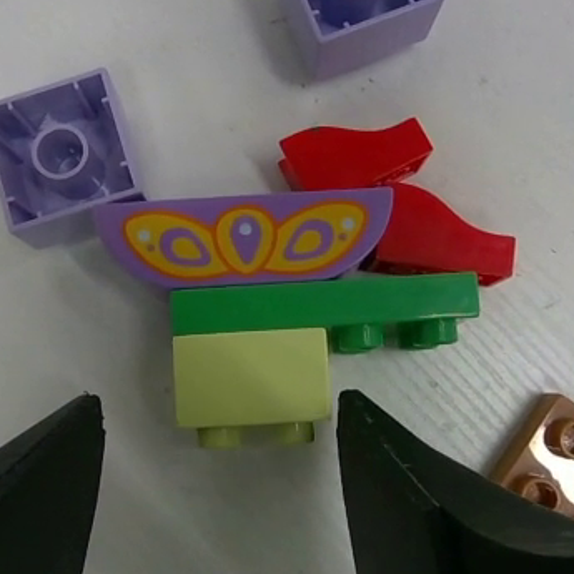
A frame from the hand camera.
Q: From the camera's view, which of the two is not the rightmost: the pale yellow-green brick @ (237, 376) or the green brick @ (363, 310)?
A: The pale yellow-green brick.
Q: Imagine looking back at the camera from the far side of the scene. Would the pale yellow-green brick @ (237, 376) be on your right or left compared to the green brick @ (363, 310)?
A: Right.
